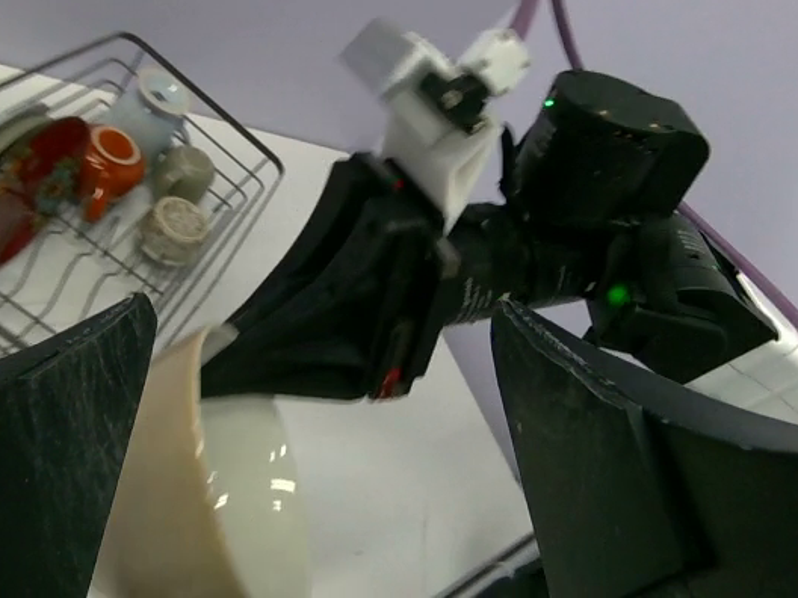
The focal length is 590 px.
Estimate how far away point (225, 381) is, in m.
0.259
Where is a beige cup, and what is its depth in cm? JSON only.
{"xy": [206, 523], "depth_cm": 17.1}
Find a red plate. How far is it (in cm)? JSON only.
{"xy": [29, 183], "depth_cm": 51.5}
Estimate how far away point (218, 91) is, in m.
0.865
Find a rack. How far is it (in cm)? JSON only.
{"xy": [79, 269], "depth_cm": 59.0}
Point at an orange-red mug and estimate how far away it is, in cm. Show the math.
Location: (112, 168)
Endpoints: (100, 218), (123, 131)
Size in pixels = √((123 - 100)² + (218 - 131)²) = 90 px
Real size ≈ 9.6 cm
Depth = focal length × real size / size in pixels = 590 × 9.6 / 90 = 62.9 cm
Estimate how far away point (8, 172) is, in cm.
46.7
